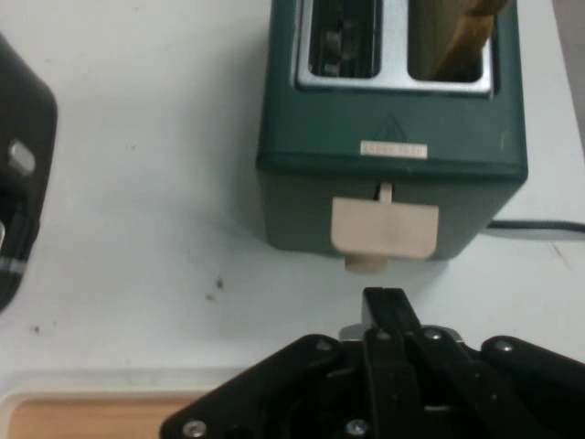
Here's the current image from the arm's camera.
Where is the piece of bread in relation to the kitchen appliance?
The bread is in the right-hand slot of the toaster.
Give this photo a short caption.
Robot gripper facing a green toaster
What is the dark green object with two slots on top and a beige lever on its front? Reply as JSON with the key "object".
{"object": "toaster"}
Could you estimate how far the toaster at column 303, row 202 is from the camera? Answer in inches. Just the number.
11.7
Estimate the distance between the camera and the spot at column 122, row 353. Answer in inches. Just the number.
15.5
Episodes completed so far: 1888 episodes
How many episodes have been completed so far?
1888 episodes
